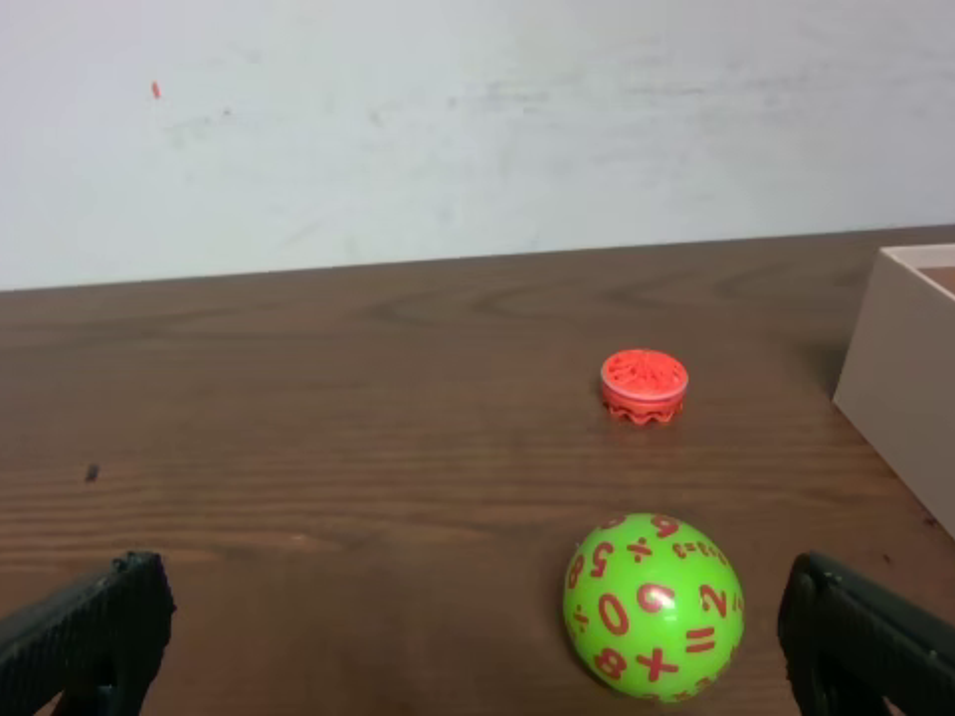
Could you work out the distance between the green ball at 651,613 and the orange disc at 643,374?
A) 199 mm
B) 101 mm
A
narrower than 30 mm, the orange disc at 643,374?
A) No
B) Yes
A
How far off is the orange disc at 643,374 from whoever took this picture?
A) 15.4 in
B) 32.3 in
A
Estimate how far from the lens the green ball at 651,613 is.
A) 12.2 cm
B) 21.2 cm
B
